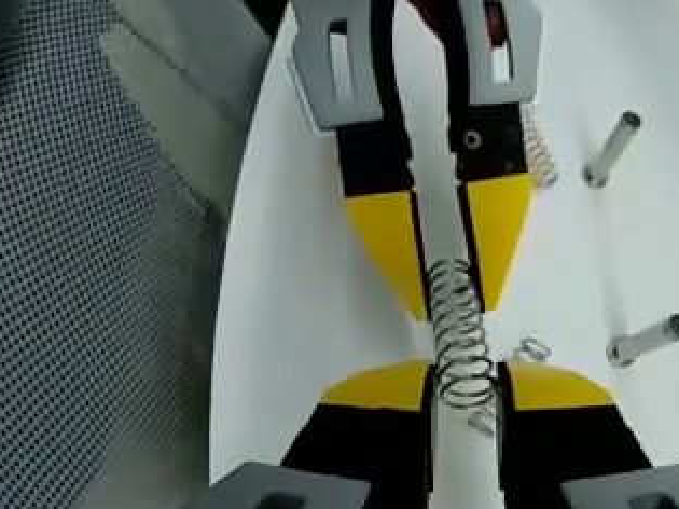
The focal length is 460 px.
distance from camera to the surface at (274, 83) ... 29.4 centimetres
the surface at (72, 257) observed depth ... 20.6 centimetres
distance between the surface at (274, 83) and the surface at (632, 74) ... 26.1 centimetres
